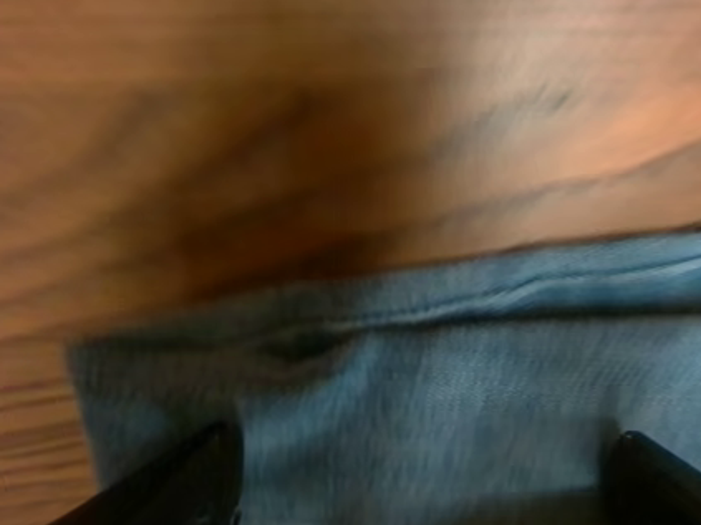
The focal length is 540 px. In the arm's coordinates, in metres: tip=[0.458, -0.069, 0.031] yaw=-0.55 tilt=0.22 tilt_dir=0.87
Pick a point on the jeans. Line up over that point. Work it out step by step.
Jeans: at (430, 390)
Going straight down, the gripper lands at: (421, 379)
Offset right in the image: about 0.002 m
Offset up in the image: about -0.003 m
Image right, in the arm's axes = (cos(yaw), sin(yaw)) = (cos(-0.55), sin(-0.55)) = (0.853, -0.523)
Image up, in the arm's axes = (-sin(yaw), cos(yaw)) = (0.523, 0.853)
Move = offset right * image right + offset up * image up = 0.002 * (0.853, -0.523) + (-0.003) * (0.523, 0.853) = (0.000, -0.004) m
Goal = tip + move = (0.458, -0.069) + (0.000, -0.004) = (0.458, -0.073) m
Distance to move = sqrt(0.000^2 + (-0.004)^2) = 0.004 m
Lined up already (within 0.02 m)? 0.004 < 0.02, so yes
